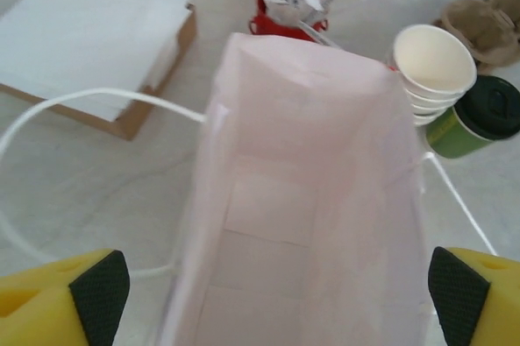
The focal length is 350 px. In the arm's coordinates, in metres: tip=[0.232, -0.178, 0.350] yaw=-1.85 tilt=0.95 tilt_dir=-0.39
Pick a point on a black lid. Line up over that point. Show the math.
Black lid: at (492, 109)
Spot straight below the gripper: (232, 306)
Error right in the picture ≈ 0.289 m
Error up in the picture ≈ 0.203 m
Picture right, in the arm's axes = (cos(yaw), sin(yaw)) = (cos(-1.85), sin(-1.85)) = (-0.276, -0.961)
Picture up, in the arm's axes = (-sin(yaw), cos(yaw)) = (0.961, -0.276)
Move = error right × picture right + error up × picture up = 0.289 × (-0.276, -0.961) + 0.203 × (0.961, -0.276) = (0.115, -0.334) m
Goal = tip + move = (0.232, -0.178) + (0.115, -0.334) = (0.347, -0.512) m
Distance to move = √(0.115² + (-0.334)²) = 0.353 m
Already lined up (within 0.02 m)? 0.353 ≥ 0.02, so no
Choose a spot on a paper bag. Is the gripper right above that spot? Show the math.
Paper bag: at (302, 247)
Spot straight below the gripper: (232, 306)
Error right in the picture ≈ 0.083 m
Error up in the picture ≈ 0.065 m
Picture right, in the arm's axes = (cos(yaw), sin(yaw)) = (cos(-1.85), sin(-1.85)) = (-0.276, -0.961)
Picture up, in the arm's axes = (-sin(yaw), cos(yaw)) = (0.961, -0.276)
Move = error right × picture right + error up × picture up = 0.083 × (-0.276, -0.961) + 0.065 × (0.961, -0.276) = (0.040, -0.098) m
Goal = tip + move = (0.232, -0.178) + (0.040, -0.098) = (0.272, -0.276) m
Distance to move = √(0.040² + (-0.098)²) = 0.106 m
Lined up (within 0.02 m)? 0.106 ≥ 0.02, so no
